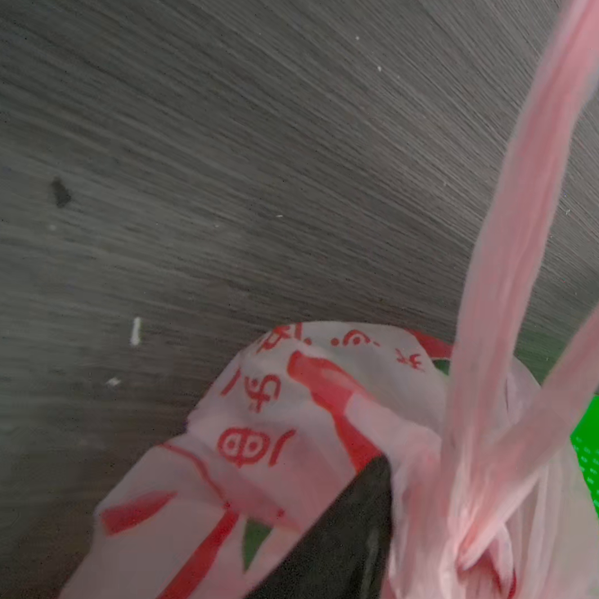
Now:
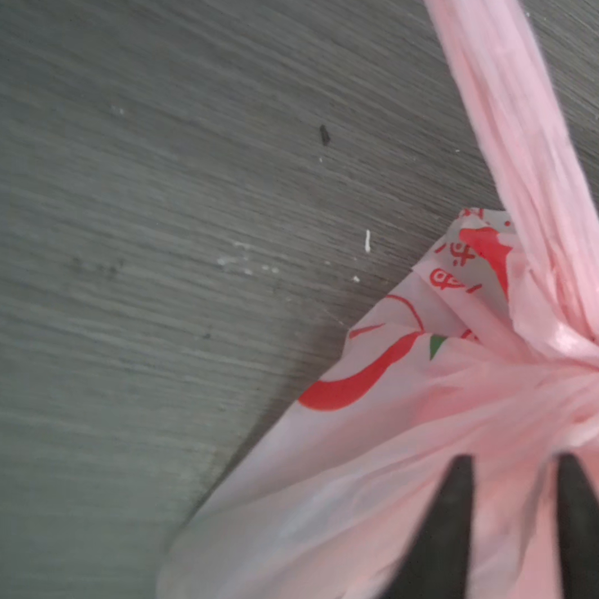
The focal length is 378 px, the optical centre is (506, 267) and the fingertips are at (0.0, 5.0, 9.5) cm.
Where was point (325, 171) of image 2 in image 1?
[60, 243]
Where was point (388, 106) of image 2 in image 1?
[178, 159]
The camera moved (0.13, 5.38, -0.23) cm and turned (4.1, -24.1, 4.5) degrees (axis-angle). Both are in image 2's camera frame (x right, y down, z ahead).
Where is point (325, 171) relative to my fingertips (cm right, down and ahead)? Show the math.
Match in image 1: (60, 243)
Lens distortion: small
With the camera's turn undone = (60, 243) rotated by (-4.1, 24.1, -4.5) degrees = (325, 293)
Shift in y = 293 - 171 = 122 px
Pixels from centre = 293 - 267 = 26 px
Depth = (focal length · move down - pixels from centre · move ahead) / shift = (378 · 5.38 - 26 · (-0.23)) / 122 = (2033.64 - (-5.98)) / 122 = 2039.62 / 122 = 16.7 cm
Right of the camera ≈ -8.0 cm
Down from the camera ≈ -4.0 cm
From the fingertips = (right, down, depth) - fingertips = (-8.0, -4.0, 16.7) - (0.0, 5.0, 9.5) = (-8.0, -9.0, 7.2) cm
Would closing now pinch that exact spot? no
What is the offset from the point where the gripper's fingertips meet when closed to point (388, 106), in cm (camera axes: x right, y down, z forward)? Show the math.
Match in image 1: (178, 159)
Lens distortion: small
With the camera's turn undone = (178, 159) rotated by (-4.1, 24.1, -4.5) degrees = (389, 222)
Shift in y = 222 - 106 = 116 px
Pixels from centre = 222 - 267 = -45 px
Depth = (focal length · move down - pixels from centre · move ahead) / shift = (378 · 5.38 - (-45) · (-0.23)) / 116 = (2033.64 - 10.35) / 116 = 2023.29 / 116 = 17.4 cm
Right of the camera ≈ -5.4 cm
Down from the camera ≈ -6.9 cm
From the fingertips = (right, down, depth) - fingertips = (-5.4, -6.9, 17.4) - (0.0, 5.0, 9.5) = (-5.4, -11.9, 7.9) cm
Would closing now pinch that exact spot? no
